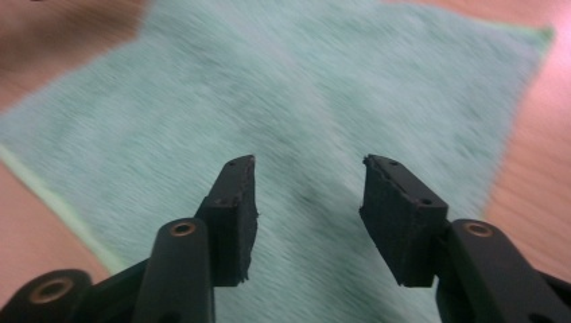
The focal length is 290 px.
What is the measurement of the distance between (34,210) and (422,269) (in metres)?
0.171

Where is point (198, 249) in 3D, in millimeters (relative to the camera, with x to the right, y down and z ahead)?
(-18, 18, 60)

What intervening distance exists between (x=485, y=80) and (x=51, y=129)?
10.01 inches

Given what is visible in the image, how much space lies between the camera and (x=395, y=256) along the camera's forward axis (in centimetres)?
7.8

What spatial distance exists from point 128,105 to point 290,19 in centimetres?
12.8

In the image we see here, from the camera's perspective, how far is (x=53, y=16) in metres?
0.250

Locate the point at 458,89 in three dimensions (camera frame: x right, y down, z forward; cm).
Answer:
(9.7, -4.0, 16.3)

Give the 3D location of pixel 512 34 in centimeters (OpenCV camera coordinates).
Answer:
(14.6, -8.1, 18.6)

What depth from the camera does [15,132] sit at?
174mm

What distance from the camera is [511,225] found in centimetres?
11.9

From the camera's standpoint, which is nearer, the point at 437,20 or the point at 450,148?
the point at 450,148

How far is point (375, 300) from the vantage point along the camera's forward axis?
107mm

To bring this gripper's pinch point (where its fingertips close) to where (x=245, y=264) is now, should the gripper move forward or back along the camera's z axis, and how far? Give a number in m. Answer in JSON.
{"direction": "back", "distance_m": 0.033}

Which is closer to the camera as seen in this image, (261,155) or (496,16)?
(261,155)

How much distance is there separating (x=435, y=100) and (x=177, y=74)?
158mm

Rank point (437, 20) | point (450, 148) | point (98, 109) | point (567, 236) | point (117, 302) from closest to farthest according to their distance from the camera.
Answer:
point (117, 302), point (567, 236), point (450, 148), point (98, 109), point (437, 20)

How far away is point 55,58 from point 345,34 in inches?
8.35

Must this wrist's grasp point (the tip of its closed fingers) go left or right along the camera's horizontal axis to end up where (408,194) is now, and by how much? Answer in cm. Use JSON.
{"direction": "right", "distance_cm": 2.2}

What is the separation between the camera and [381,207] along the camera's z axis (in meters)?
0.086

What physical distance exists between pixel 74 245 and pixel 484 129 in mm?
202

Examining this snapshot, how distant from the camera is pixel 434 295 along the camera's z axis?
0.350 ft

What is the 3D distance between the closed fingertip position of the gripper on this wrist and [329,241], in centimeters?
3.0

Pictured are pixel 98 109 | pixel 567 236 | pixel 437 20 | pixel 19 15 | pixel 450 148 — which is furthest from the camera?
pixel 19 15

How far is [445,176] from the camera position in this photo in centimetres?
13.3

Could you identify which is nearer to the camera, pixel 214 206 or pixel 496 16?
pixel 214 206

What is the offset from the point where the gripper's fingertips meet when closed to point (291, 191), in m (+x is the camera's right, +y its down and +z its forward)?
(-0.006, 0.008, 0.023)

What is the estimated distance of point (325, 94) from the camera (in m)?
0.169
